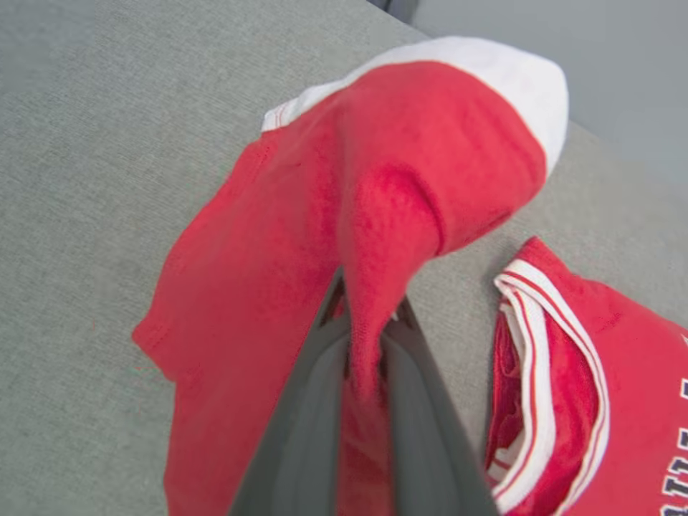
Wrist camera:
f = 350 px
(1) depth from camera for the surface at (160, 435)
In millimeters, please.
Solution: 182 millimeters
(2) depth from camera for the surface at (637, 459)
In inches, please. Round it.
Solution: 8 inches
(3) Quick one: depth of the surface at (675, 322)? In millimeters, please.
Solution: 240 millimeters
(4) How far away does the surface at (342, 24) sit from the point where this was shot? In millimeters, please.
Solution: 266 millimeters
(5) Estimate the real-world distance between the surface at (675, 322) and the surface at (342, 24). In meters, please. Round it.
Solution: 0.34 meters
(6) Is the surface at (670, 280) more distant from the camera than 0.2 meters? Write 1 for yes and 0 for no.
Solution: 1
